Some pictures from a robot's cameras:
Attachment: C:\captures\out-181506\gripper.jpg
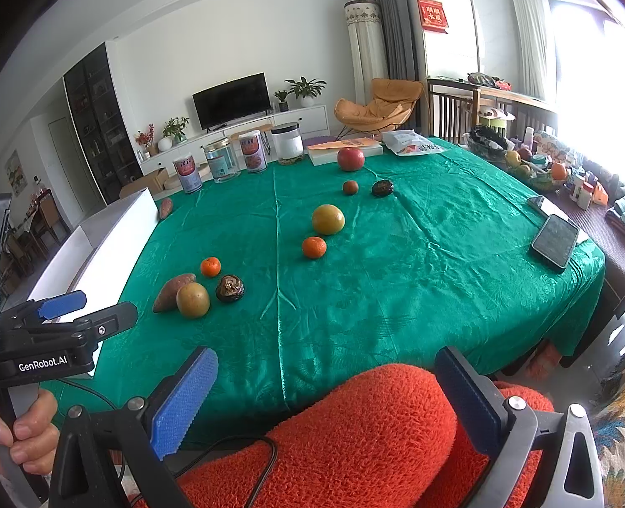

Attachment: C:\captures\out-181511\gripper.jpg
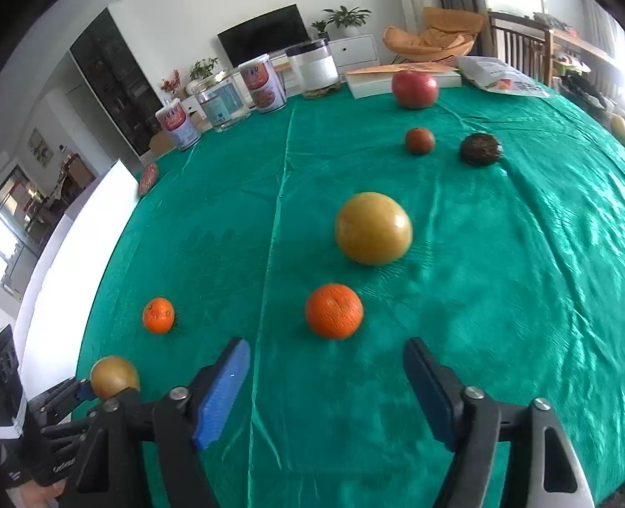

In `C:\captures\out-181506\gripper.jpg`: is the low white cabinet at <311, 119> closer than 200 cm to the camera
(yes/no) No.
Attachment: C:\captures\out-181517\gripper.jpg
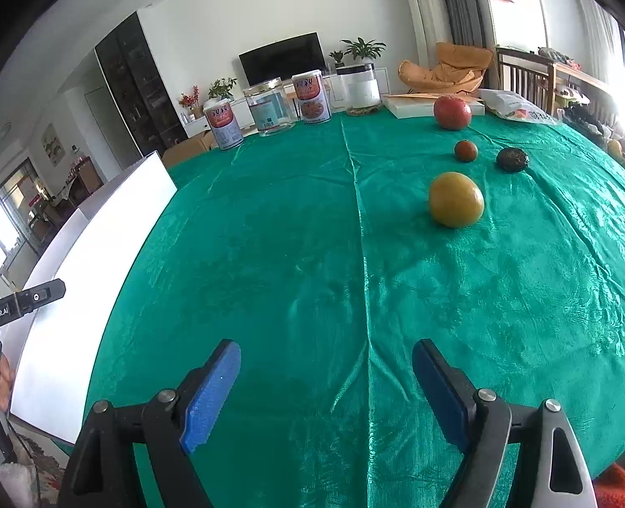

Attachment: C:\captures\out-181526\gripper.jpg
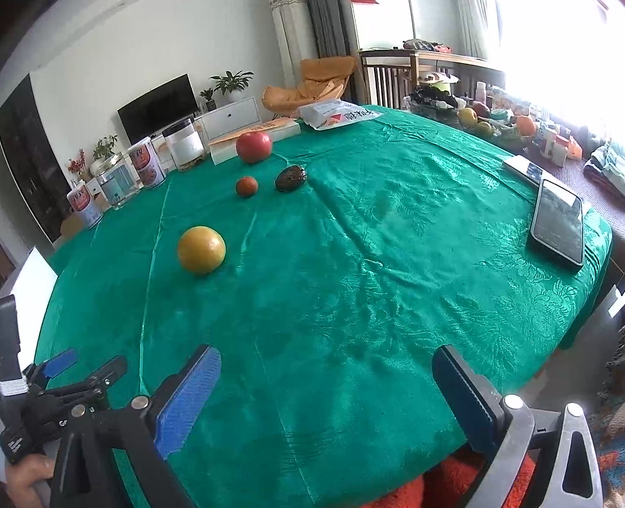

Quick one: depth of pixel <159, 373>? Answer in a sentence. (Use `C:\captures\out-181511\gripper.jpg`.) Pixel <159, 373> lies at roughly 18.2 cm from the camera.
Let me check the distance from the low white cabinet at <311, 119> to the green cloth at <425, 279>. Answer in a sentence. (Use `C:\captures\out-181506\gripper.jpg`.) The low white cabinet at <311, 119> and the green cloth at <425, 279> are 287.6 cm apart.
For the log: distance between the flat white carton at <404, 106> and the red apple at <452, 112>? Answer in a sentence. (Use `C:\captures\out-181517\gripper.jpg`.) The distance of the flat white carton at <404, 106> from the red apple at <452, 112> is about 12.0 cm.
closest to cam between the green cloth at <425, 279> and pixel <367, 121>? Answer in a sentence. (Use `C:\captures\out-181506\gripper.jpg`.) Measured from the camera, the closer of the green cloth at <425, 279> and pixel <367, 121> is the green cloth at <425, 279>.
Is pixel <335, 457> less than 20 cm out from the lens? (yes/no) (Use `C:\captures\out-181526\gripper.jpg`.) Yes.
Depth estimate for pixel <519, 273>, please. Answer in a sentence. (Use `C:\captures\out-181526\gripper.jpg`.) From where the picture was taken, pixel <519, 273> is about 18.0 cm away.
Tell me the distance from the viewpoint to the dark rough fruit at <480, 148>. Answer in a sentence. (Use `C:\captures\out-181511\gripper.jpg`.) The dark rough fruit at <480, 148> is at a depth of 19.5 cm.
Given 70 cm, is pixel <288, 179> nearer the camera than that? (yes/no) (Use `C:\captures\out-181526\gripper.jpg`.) Yes.
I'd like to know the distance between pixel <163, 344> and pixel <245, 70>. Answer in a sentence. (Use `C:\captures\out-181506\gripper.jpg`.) The direct distance between pixel <163, 344> and pixel <245, 70> works out to 311.4 cm.
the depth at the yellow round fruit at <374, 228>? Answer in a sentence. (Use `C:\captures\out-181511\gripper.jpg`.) As far as I can tell, the yellow round fruit at <374, 228> is 15.5 cm from the camera.
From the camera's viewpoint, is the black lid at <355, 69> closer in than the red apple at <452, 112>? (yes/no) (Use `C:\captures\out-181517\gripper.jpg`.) No.
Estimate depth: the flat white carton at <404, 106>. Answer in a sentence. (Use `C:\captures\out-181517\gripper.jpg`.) Measured from the camera, the flat white carton at <404, 106> is 42.7 cm away.
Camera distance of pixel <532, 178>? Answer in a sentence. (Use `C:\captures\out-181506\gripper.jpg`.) The distance between the lens and pixel <532, 178> is 56.4 cm.
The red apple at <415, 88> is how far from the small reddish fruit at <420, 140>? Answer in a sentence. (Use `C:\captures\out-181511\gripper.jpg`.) The distance separating the small reddish fruit at <420, 140> and the red apple at <415, 88> is roughly 12.7 cm.
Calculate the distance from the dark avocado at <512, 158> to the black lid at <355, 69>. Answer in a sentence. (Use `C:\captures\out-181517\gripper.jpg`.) The black lid at <355, 69> lies at a distance from the dark avocado at <512, 158> of about 36.7 cm.
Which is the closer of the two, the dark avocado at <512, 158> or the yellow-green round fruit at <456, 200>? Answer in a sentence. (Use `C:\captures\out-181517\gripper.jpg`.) Checking the dark avocado at <512, 158> against the yellow-green round fruit at <456, 200>, the one with less depth is the yellow-green round fruit.
